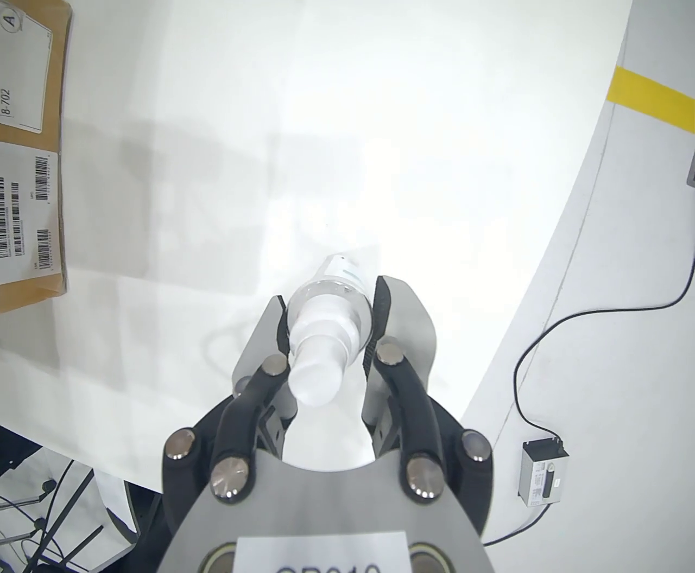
(1) Give the depth of the white table @ <217, 163> relative to the camera. Report lengths in cm.
Solution: 19cm
(2) Give the depth of the point at <318, 381> relative to the camera. Report lengths in cm.
Solution: 7cm
(3) Give the depth of the point at <412, 148> relative to the camera. Report lengths in cm.
Solution: 18cm
(4) Give the depth of the point at <263, 397> relative to the camera. Report lengths in cm.
Solution: 7cm
(5) Give the depth of the point at <507, 199> relative to the camera. Report lengths in cm.
Solution: 18cm
